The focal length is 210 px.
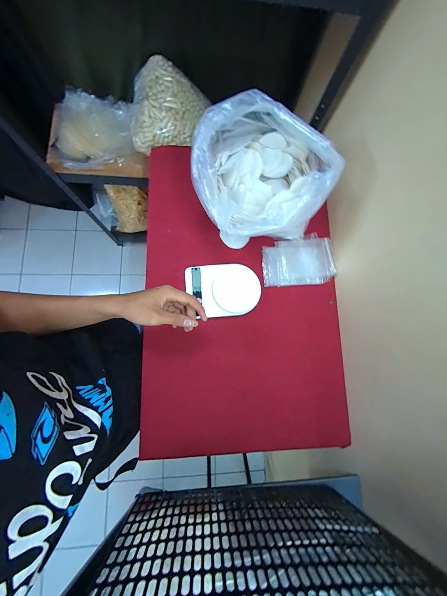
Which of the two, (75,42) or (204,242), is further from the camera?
(75,42)

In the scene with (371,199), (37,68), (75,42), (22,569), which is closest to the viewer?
(22,569)

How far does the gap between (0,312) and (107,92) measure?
1.017 meters

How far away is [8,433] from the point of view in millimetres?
178

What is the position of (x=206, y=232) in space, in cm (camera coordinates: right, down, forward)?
(-4.7, -17.6, 56.9)

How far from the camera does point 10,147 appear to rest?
3.695 feet

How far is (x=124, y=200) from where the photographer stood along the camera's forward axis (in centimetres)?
103.5

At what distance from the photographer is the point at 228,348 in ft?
1.748

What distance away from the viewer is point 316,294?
0.567 metres

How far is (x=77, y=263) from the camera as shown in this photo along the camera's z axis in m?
1.486

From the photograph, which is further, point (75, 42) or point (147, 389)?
point (75, 42)

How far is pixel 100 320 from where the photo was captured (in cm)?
35.3

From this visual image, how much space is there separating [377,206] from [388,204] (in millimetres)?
19

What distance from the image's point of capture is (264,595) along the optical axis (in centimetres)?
23.7

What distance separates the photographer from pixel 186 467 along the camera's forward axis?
1.048m

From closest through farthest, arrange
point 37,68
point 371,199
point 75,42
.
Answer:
point 371,199 < point 75,42 < point 37,68

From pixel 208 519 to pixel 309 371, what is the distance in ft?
1.146

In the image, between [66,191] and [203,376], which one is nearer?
[203,376]

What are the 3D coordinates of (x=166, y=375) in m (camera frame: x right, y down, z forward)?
(-0.139, 0.190, 0.518)

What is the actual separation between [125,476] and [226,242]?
121.7 centimetres

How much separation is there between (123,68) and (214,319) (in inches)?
37.44

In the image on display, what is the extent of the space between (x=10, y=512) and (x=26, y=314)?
238mm

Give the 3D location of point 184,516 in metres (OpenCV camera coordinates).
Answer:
(-0.067, 0.370, 0.360)
